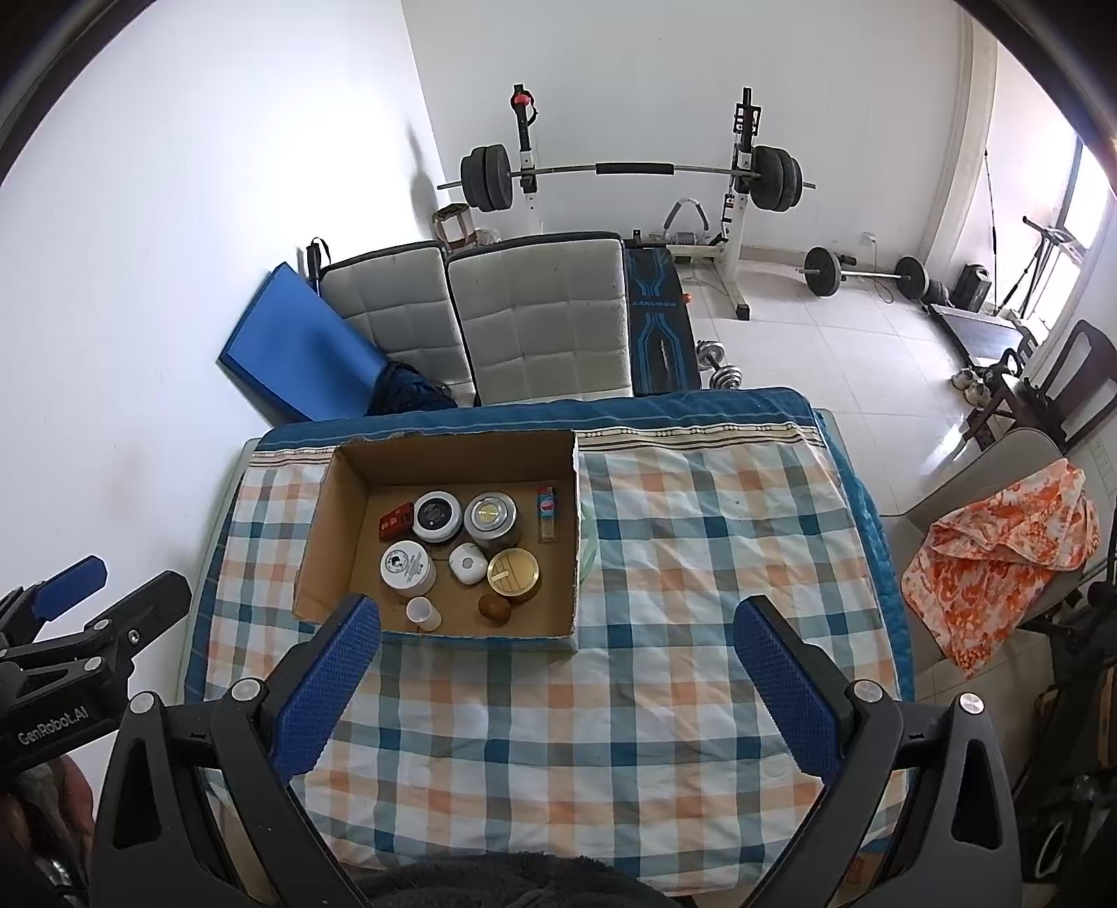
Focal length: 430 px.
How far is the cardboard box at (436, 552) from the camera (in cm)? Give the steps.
True size ~ 26.5 cm
Opposite edges: (433, 639), (441, 435)
Size in the image = sqrt((441 - 433)**2 + (639 - 435)**2) = 204 px
Distance from the camera = focal length * true size / size in the image = 430 * 26.5 / 204 = 55.9 cm
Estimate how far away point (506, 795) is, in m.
0.389
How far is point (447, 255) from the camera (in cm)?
91.0
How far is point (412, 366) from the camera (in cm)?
114.9
